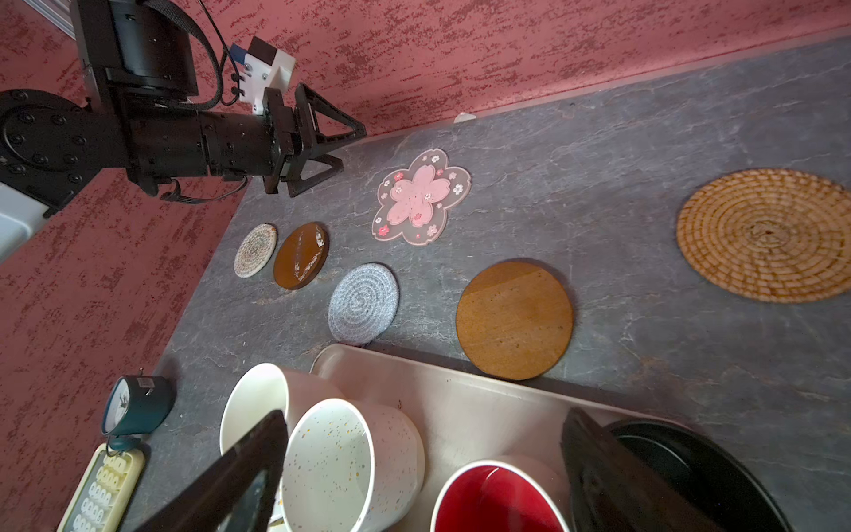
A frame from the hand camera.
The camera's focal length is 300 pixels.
> Which one is more in the foreground, the red-inside cup at (492, 501) or the brown disc at (515, 311)?
The red-inside cup at (492, 501) and the brown disc at (515, 311) differ in depth, and the closer of them is the red-inside cup.
> Does a 0.07 m opening suffice to grasp the brown disc at (515, 311) across its width? Yes or no?
no
> In this picture, how far from the camera is the speckled white cup at (356, 455)? Use m.
The speckled white cup at (356, 455) sits 0.302 m from the camera.
